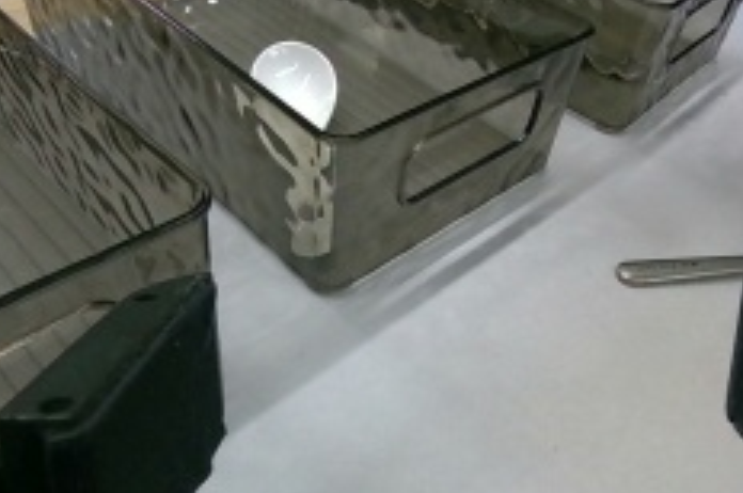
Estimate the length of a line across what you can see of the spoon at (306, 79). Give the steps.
Physical size: about 4.5 cm
Edges: (266, 49), (335, 102)
Size in pixels = sqrt((335 - 266)^2 + (102 - 49)^2) = 87 px
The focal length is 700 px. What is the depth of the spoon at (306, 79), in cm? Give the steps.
Distance = focal length * physical size / size in pixels = 700 * 4.5 / 87 = 36.2 cm
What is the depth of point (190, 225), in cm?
19.0
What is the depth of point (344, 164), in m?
0.229
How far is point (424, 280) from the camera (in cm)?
29.0
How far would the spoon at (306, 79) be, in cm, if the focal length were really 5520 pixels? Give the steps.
Distance = focal length * physical size / size in pixels = 5520 * 4.5 / 87 = 285.5 cm
